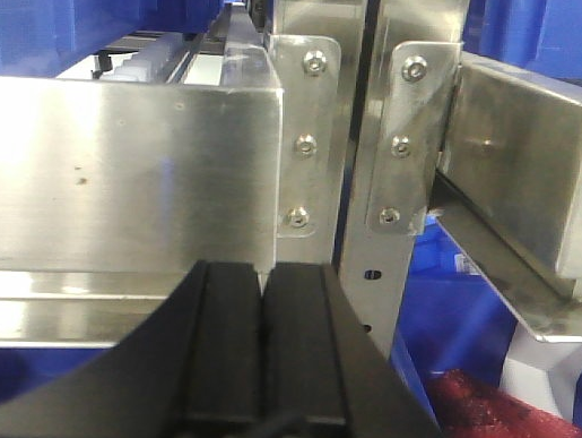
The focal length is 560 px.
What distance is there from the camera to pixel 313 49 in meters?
0.293

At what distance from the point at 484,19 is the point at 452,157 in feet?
0.830

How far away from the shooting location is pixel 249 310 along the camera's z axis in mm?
98

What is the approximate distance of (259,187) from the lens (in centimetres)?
19.3

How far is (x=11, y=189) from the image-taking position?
181mm

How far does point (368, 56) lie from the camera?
311mm

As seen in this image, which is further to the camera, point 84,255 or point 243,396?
point 84,255

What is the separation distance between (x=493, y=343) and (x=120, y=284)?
976 mm

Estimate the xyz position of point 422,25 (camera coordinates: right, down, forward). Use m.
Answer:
(0.070, -0.104, 0.300)

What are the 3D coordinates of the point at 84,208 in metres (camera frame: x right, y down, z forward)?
(-0.071, -0.003, 0.187)

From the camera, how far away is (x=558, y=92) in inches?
9.16

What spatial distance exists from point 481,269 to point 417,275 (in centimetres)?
71.0

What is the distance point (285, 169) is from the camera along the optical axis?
0.327 m

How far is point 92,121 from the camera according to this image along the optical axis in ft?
0.572

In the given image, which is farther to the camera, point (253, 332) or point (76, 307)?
point (76, 307)

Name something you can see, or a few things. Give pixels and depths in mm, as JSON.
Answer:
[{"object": "uprights", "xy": [400, 103], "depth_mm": 324}, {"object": "steel lip", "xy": [83, 171], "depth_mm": 181}]

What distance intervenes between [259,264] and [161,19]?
45.4cm

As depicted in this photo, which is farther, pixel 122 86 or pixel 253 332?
pixel 122 86
